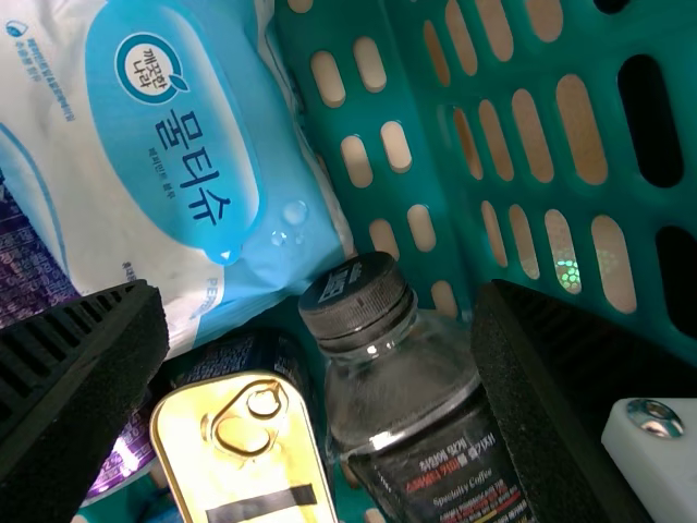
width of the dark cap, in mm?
~38 mm

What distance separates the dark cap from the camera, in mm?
~141 mm

